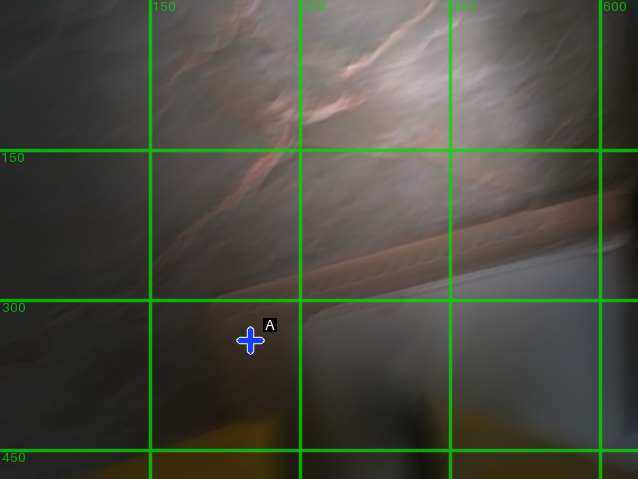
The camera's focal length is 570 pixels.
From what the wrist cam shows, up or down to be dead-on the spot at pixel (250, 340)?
Up.

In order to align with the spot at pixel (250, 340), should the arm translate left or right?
Left.

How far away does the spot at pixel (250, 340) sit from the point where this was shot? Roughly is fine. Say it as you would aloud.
Ten centimetres.

